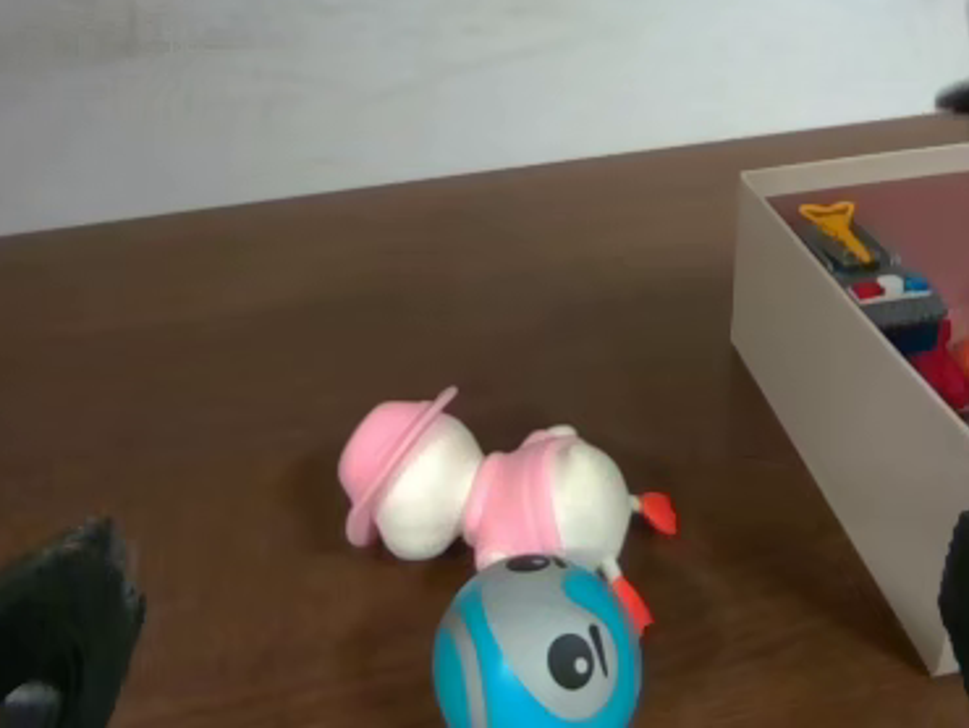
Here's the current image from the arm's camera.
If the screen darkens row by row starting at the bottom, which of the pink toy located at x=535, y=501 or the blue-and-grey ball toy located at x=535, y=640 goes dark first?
The blue-and-grey ball toy.
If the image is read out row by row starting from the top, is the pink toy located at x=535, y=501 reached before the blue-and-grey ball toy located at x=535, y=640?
Yes.
